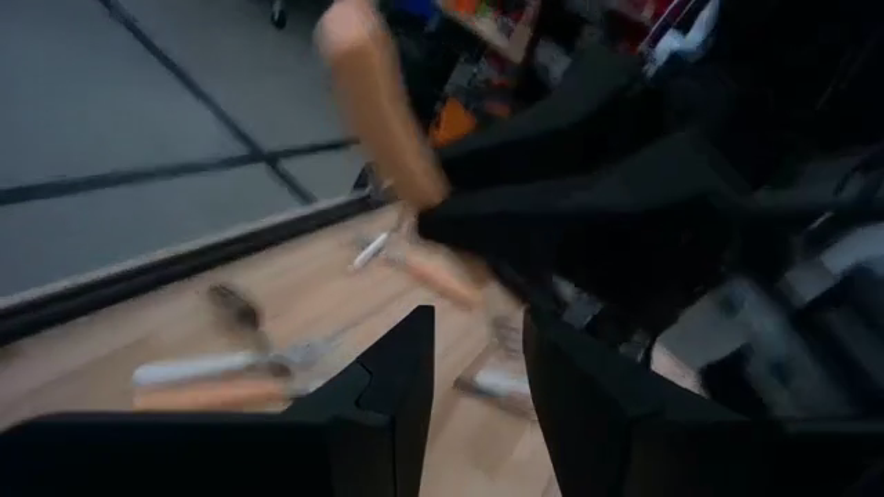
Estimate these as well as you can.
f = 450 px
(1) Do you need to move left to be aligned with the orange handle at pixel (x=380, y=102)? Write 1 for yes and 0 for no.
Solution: 1
